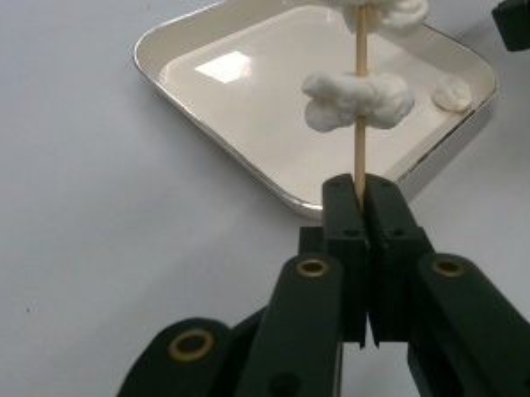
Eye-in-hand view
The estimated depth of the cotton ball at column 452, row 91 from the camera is 20.6 centimetres.
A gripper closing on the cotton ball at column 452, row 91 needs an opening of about 2.1 centimetres.
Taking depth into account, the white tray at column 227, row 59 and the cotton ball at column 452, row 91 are 12.6 centimetres apart.
